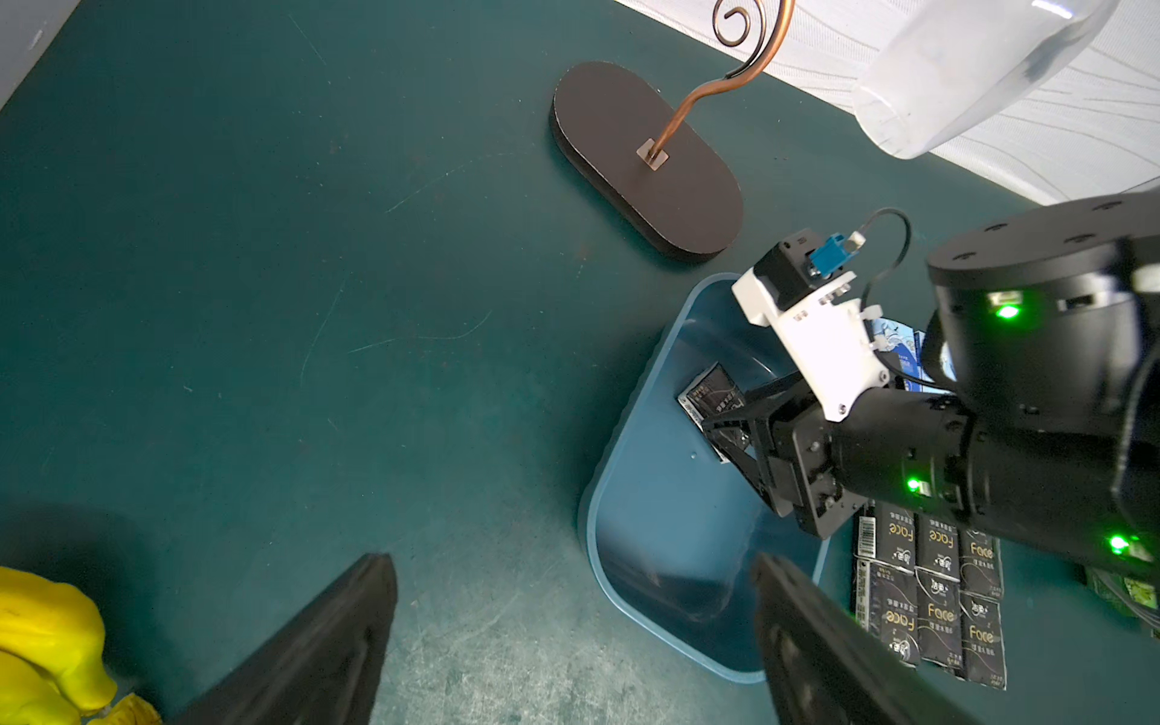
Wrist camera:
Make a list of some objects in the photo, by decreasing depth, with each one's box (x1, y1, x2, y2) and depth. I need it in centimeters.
- blue white package: [872, 318, 954, 393]; 39.8 cm
- brown metal stand: [550, 0, 794, 262]; 38.0 cm
- blue plastic bin: [578, 274, 828, 683]; 31.8 cm
- clear plastic container: [853, 0, 1118, 158]; 21.2 cm

